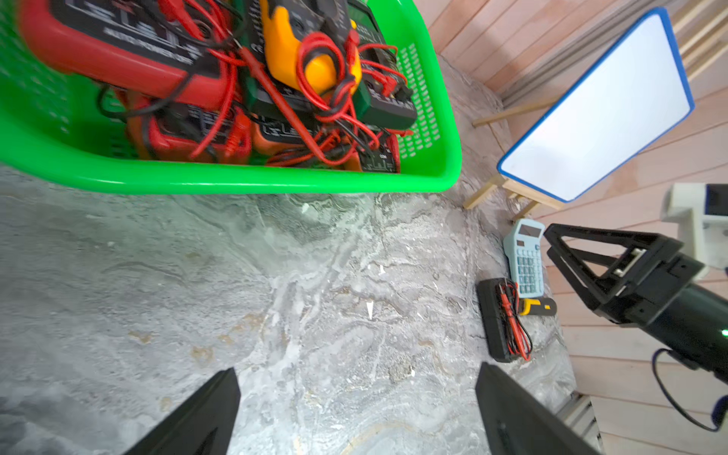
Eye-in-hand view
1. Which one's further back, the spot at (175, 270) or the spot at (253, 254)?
spot at (253, 254)
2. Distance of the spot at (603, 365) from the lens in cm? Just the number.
55.3
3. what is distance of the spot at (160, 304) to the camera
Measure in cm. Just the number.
19.0
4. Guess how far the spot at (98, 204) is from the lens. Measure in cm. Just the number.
18.4
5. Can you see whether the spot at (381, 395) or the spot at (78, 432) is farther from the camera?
spot at (381, 395)
